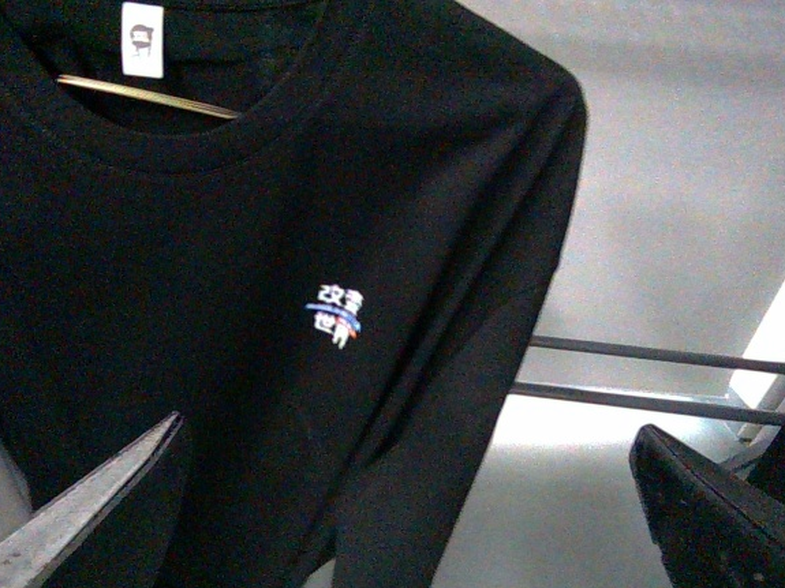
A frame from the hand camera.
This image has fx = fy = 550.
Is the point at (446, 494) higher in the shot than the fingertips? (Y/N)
N
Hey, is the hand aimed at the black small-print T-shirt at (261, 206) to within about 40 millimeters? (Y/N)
N
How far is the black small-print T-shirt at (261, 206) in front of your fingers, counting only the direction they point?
0.179 meters
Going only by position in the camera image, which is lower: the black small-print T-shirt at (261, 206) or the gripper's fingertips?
the gripper's fingertips
